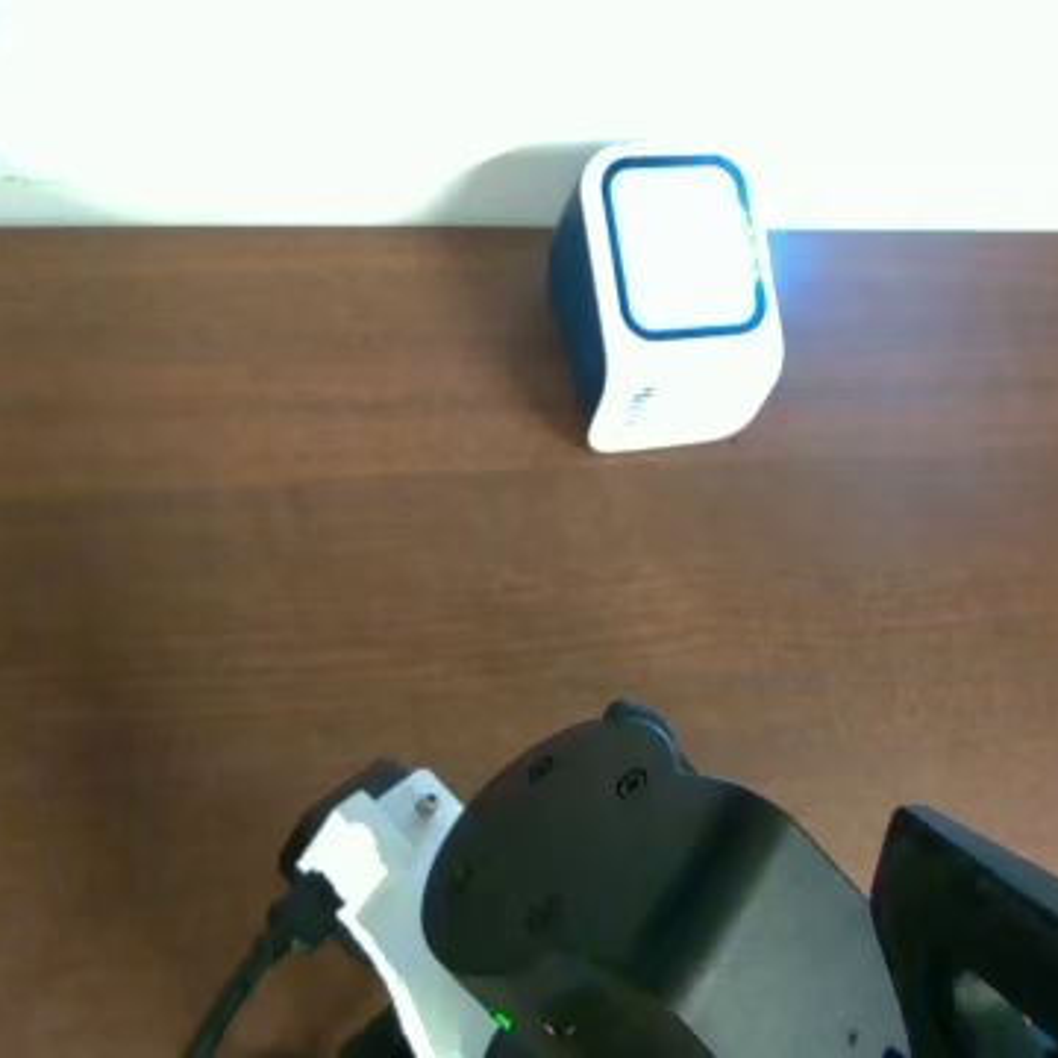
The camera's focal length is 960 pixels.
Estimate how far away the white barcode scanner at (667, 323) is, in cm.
45.9
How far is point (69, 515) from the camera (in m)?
0.425
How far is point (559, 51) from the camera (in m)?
0.433
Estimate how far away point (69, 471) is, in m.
0.434
